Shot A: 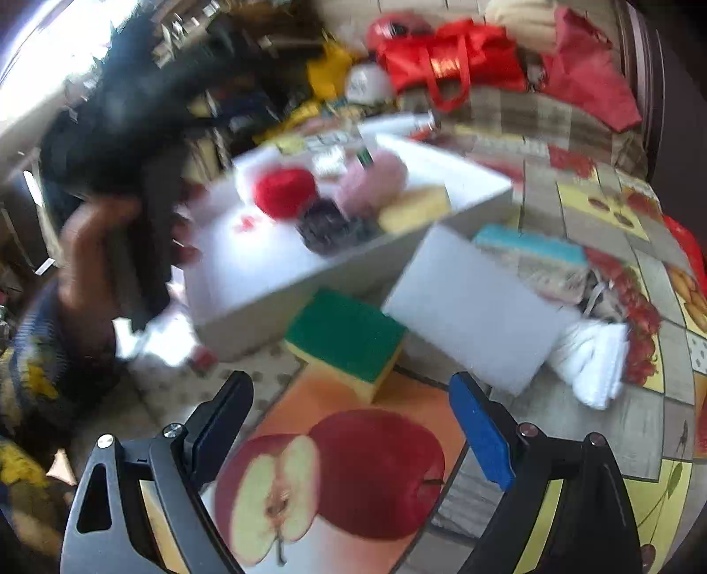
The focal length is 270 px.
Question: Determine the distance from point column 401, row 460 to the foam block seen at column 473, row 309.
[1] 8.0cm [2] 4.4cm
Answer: [1]

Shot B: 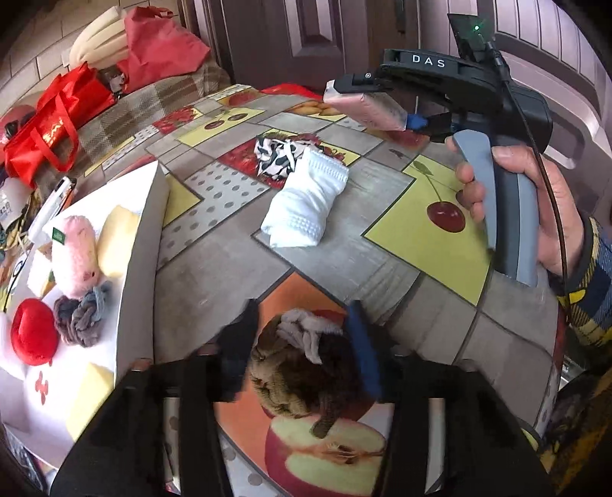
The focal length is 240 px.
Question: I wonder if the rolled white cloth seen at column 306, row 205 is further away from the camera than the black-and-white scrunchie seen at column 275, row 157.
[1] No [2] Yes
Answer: [1]

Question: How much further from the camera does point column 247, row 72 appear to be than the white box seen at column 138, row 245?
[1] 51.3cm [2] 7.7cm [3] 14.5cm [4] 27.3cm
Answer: [1]

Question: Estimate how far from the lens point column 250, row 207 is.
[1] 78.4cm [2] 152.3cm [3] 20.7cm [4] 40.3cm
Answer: [3]

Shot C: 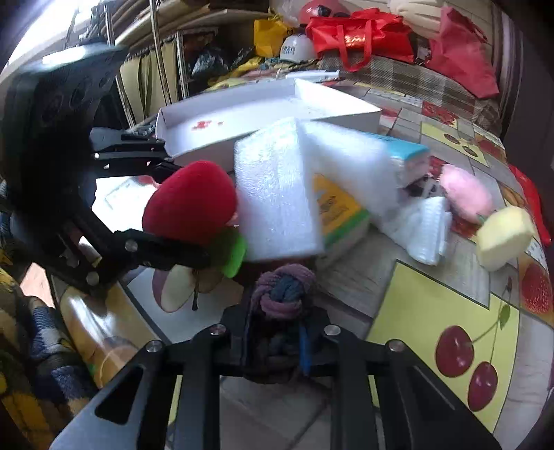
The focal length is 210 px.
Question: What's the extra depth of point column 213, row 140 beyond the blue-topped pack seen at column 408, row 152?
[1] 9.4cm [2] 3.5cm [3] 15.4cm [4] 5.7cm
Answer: [3]

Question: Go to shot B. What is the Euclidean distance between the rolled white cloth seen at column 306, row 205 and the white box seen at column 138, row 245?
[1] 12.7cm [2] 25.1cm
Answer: [1]

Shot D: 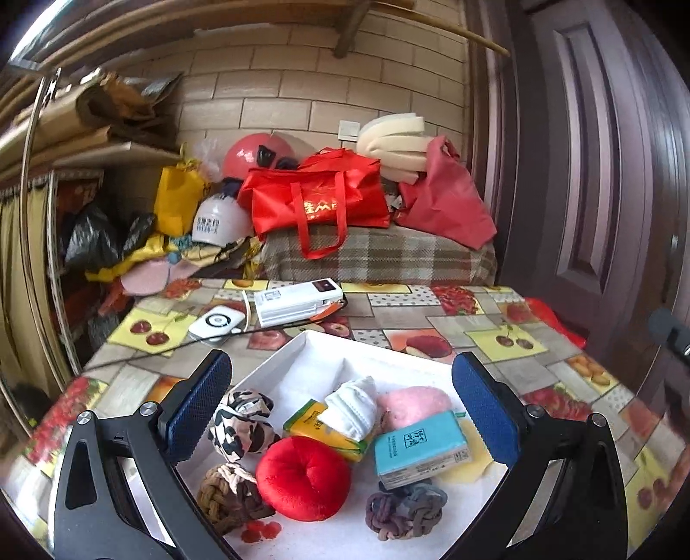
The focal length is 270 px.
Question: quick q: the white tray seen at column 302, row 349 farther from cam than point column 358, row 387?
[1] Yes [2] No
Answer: [1]

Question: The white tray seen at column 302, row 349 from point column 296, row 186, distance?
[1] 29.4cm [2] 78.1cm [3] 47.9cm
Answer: [3]

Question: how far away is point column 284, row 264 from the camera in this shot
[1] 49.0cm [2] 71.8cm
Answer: [2]

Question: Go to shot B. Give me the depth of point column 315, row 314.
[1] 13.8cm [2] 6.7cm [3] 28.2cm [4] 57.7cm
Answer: [1]

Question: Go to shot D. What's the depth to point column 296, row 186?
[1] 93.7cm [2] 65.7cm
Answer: [2]

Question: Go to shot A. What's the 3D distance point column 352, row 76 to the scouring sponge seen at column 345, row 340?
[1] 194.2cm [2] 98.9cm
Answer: [2]

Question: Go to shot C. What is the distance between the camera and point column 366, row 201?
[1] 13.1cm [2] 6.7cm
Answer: [1]

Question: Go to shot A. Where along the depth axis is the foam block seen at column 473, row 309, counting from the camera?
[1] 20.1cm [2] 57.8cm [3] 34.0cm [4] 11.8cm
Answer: [4]

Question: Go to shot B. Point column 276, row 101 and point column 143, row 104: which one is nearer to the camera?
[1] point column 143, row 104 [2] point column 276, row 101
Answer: [2]

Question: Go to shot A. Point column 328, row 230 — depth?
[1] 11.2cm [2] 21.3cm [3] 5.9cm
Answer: [2]

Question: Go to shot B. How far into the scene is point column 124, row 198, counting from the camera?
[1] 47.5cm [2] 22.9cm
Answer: [2]

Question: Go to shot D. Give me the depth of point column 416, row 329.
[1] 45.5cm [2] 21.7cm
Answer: [1]

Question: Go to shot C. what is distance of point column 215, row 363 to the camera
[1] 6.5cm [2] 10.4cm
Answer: [1]

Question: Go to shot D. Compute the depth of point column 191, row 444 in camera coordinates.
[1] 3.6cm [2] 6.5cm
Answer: [2]

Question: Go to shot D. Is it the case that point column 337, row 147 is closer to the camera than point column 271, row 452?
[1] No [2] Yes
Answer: [1]

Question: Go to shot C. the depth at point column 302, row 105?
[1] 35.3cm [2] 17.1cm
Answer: [1]

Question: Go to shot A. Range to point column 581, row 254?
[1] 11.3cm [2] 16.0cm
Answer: [1]

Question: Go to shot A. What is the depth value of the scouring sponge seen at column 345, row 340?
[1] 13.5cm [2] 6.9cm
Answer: [1]

